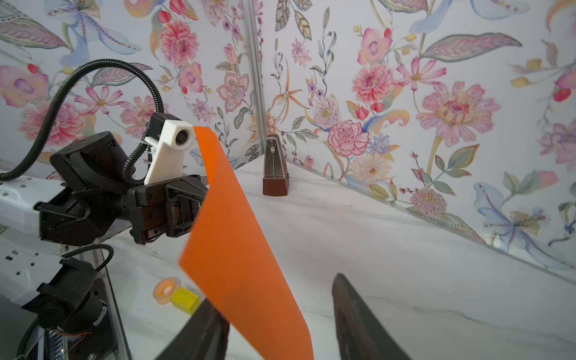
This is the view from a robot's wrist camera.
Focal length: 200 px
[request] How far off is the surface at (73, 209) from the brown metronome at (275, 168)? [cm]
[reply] 51.0 cm.
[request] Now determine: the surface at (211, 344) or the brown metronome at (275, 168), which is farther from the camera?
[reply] The brown metronome at (275, 168).
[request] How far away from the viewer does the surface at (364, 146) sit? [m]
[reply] 0.693 m.
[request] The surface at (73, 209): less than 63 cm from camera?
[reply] Yes.
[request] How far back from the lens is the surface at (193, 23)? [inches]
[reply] 27.2 in.
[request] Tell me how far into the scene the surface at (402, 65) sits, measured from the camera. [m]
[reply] 0.532 m.
